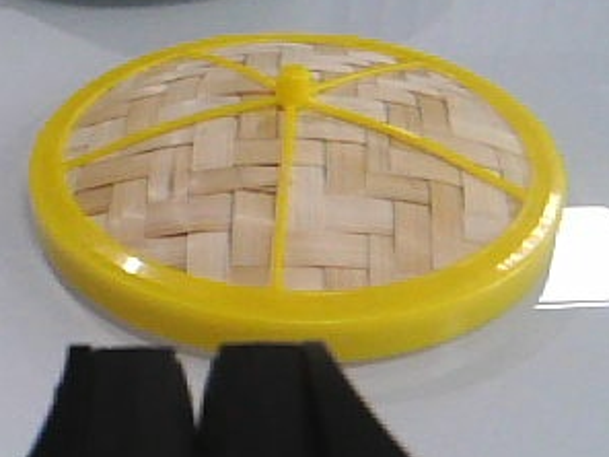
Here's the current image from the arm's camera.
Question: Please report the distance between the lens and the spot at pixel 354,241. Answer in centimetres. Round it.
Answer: 36

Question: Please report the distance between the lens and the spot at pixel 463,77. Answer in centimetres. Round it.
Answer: 48

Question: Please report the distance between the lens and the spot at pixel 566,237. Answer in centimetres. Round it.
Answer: 42

